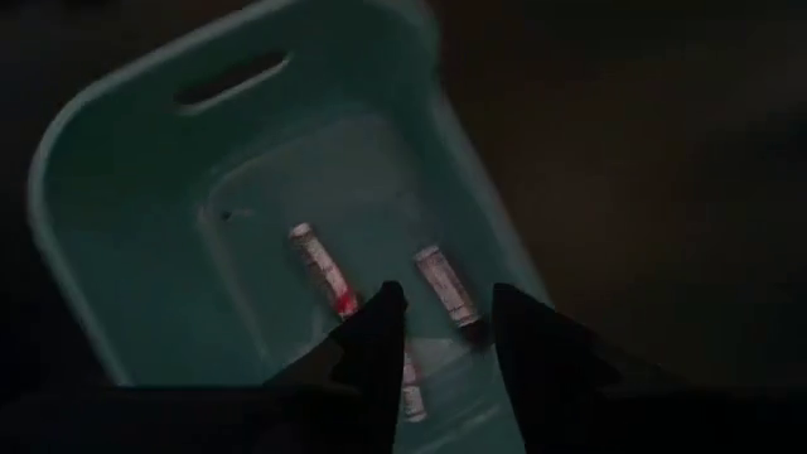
Before grasping, the arm should get the teal tray located at (180, 172) into the image centre. Should the camera yaw left or right? Left
For the teal tray located at (180, 172) to come early in a sideways sweep across the picture, which side should the sweep start on, left or right? Left
